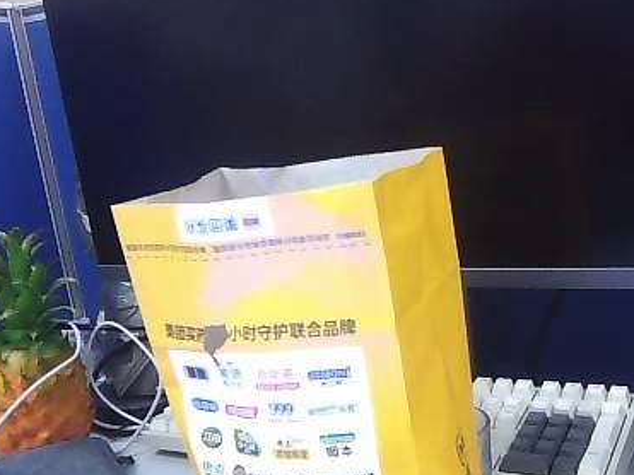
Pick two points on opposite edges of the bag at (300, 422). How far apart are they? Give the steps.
Real size ≈ 16.4 cm
Edge pixels: (185, 439), (471, 399)
Size in pixels = √((471 − 185)² + (439 − 399)²) = 289 px
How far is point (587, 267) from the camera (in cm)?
56.0
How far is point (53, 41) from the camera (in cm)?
69.7
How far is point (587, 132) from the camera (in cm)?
53.2
